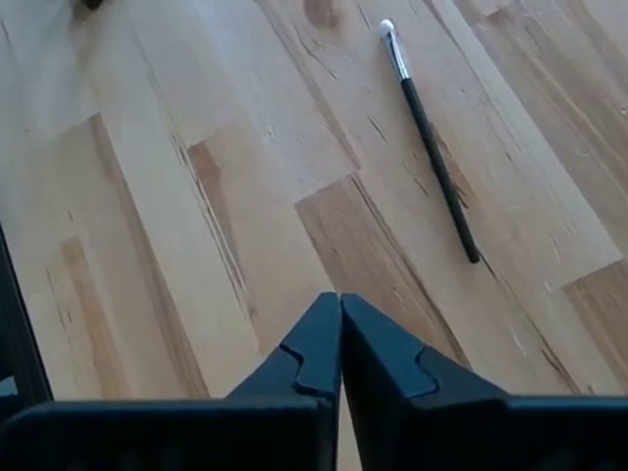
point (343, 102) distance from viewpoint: 10 inches.
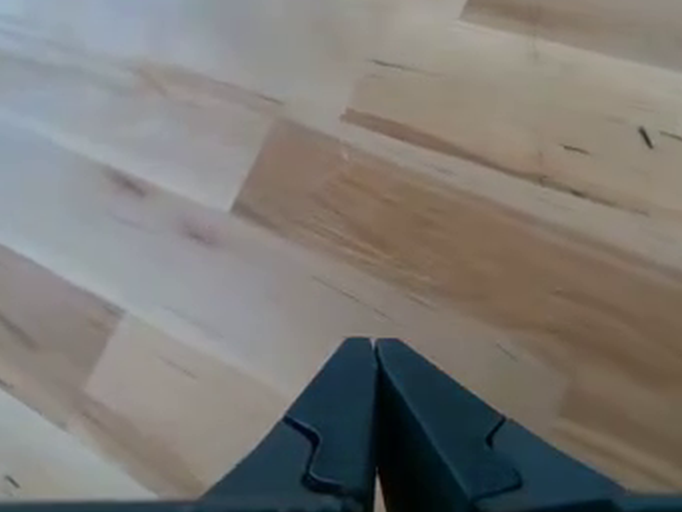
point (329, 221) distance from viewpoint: 8 inches.
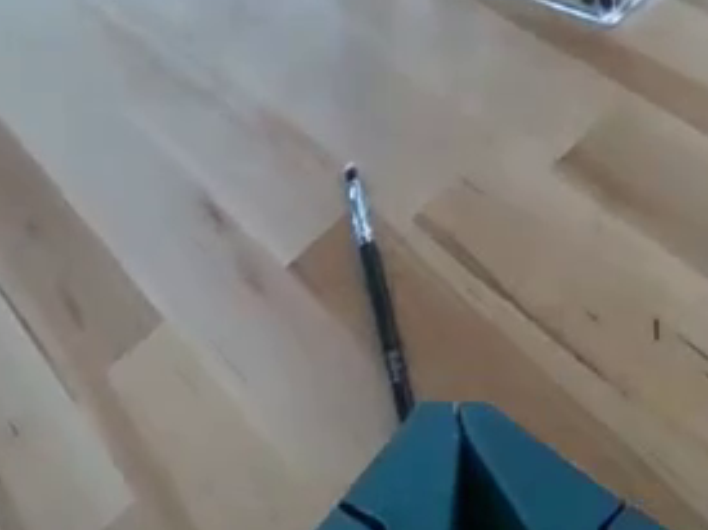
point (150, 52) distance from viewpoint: 15 inches.
